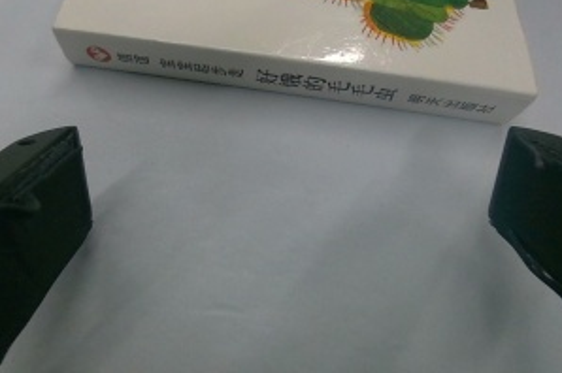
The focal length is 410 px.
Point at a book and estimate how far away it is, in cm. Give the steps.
Location: (346, 10)
Edges: (55, 21), (519, 21)
Apparent size = 519 - 55 = 464 px
Real size ≈ 13.9 cm
Depth = focal length × real size / apparent size = 410 × 13.9 / 464 = 12.3 cm
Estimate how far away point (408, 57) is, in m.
0.118
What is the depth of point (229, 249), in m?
0.102
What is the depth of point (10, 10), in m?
0.130
